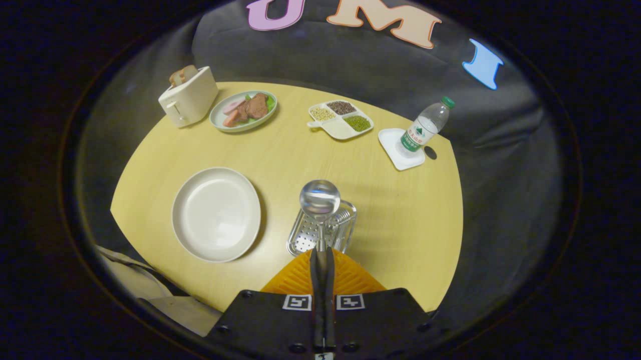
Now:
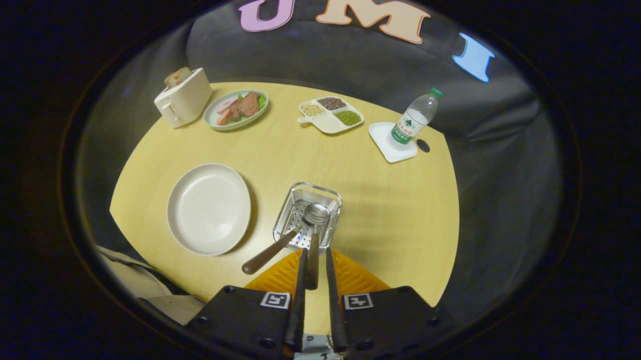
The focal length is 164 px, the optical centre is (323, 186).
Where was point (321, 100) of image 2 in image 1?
[331, 104]
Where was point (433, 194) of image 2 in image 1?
[439, 201]
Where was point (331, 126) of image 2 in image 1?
[341, 132]
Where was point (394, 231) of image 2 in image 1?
[401, 237]
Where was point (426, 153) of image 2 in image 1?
[433, 160]
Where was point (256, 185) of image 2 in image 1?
[265, 191]
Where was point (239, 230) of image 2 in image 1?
[248, 237]
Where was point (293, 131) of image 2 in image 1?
[303, 136]
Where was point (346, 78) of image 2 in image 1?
[355, 81]
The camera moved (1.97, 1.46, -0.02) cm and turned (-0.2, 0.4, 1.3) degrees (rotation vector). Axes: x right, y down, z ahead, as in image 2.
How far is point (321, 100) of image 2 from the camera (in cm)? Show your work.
Same point in image 1: (331, 104)
Lens distortion: too large to triangulate
Estimated depth ~ 44.8 cm
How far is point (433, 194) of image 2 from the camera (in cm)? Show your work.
Same point in image 1: (439, 201)
Lens distortion: too large to triangulate
Estimated depth ~ 37.6 cm
